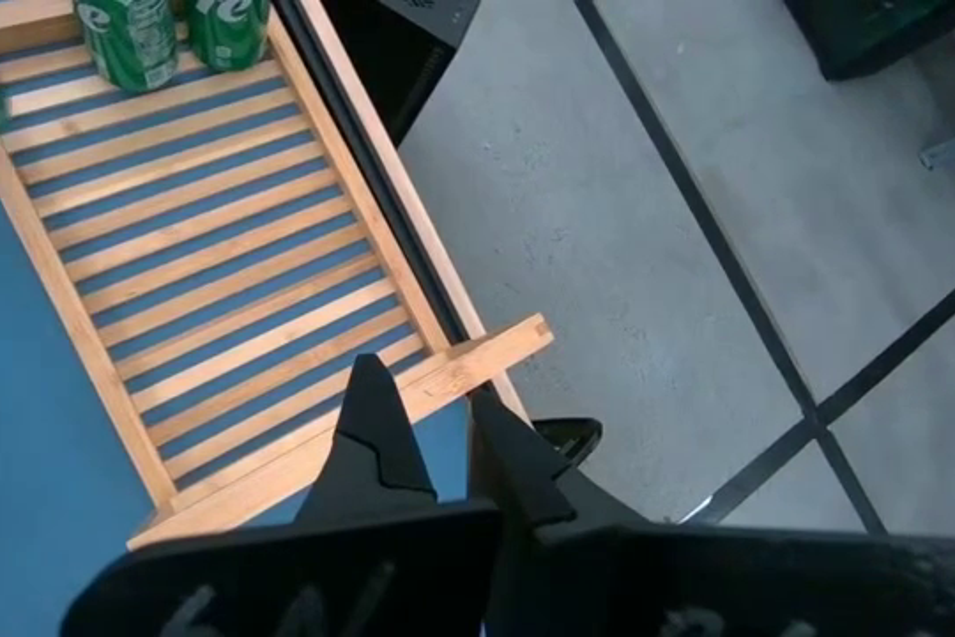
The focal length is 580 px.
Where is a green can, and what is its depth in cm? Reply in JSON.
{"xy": [119, 38], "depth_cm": 39.2}
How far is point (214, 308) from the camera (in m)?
0.442
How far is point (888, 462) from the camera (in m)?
1.757
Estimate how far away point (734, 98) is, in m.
1.883
